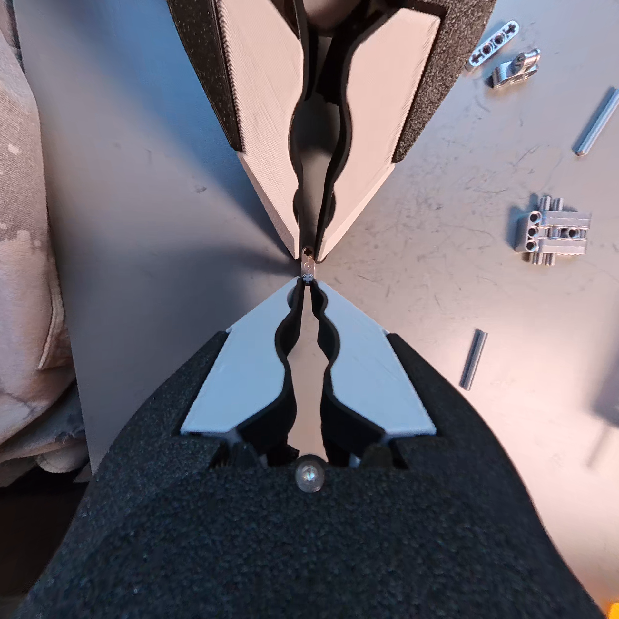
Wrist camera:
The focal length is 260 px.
* **depth gap point [39, 131] vs point [249, 587]:** 9 centimeters
* **distance between point [213, 346] and point [472, 178]:** 17 centimeters
* **viewer distance to point [187, 127]:** 15 centimeters
* **measured distance point [451, 305] to point [249, 587]:** 17 centimeters
* **point [213, 346] depth value:** 9 centimeters
* **camera range to point [472, 178]:** 16 centimeters
* **depth to point [127, 476]:** 6 centimeters
* **sensor-to-point [451, 305] distance:** 17 centimeters
